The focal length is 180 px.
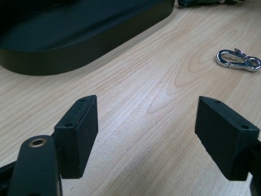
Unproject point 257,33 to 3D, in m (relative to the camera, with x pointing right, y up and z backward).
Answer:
(0.181, 0.092, -0.254)

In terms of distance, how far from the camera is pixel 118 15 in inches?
10.73

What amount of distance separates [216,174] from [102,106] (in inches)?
4.17

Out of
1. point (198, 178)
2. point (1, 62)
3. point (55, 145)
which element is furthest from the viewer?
point (1, 62)

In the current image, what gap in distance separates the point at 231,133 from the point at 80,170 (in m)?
0.062

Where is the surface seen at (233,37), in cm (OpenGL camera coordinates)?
(14.1, 8.3, -24.5)

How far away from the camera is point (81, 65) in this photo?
0.197 meters

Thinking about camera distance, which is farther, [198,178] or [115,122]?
[115,122]

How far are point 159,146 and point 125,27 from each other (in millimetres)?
148

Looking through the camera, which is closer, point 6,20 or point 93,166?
point 93,166

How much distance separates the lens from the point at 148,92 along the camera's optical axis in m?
0.178

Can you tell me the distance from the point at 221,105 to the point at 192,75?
11.4 cm

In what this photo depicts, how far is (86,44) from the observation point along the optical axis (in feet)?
0.612

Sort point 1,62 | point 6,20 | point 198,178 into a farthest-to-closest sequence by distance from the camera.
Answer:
point 6,20 → point 1,62 → point 198,178

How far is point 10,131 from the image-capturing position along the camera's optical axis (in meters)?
0.146

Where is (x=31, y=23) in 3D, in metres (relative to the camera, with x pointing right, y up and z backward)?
(-0.139, 0.105, -0.251)

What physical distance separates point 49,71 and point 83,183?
11.8 centimetres

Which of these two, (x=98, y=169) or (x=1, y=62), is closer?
(x=98, y=169)

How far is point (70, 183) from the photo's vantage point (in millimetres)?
122

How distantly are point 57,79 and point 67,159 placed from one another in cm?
13.3

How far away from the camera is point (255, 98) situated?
0.176 meters

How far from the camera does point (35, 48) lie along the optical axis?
21.6 cm

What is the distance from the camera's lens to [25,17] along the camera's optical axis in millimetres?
260
